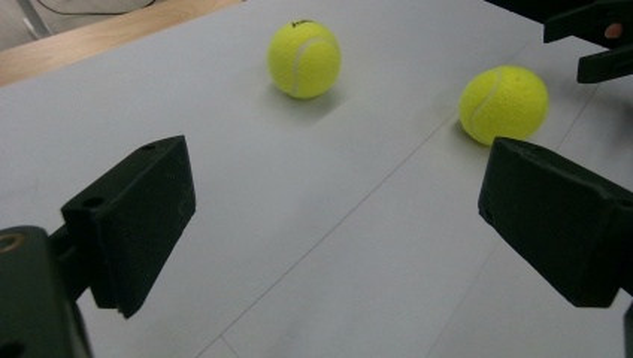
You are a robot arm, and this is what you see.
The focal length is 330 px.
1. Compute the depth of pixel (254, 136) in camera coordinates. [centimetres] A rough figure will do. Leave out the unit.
27
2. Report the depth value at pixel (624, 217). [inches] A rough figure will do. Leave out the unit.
2
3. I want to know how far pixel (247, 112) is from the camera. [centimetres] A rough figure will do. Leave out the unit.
29
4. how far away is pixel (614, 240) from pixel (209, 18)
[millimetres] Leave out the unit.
425
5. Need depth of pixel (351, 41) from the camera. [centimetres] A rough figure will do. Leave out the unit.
38
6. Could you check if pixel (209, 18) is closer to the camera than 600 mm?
yes
